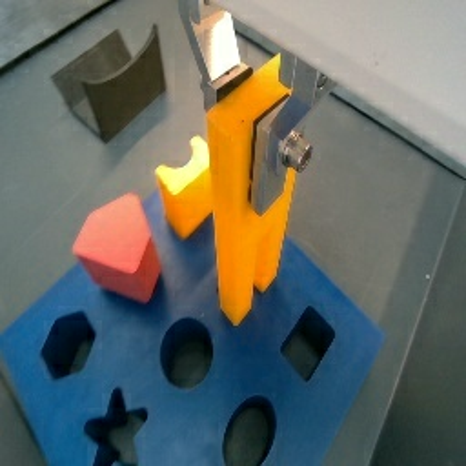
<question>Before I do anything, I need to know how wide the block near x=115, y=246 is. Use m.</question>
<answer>0.054 meters, roughly.</answer>
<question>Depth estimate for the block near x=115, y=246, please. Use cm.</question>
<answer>20.9 centimeters from the camera.</answer>
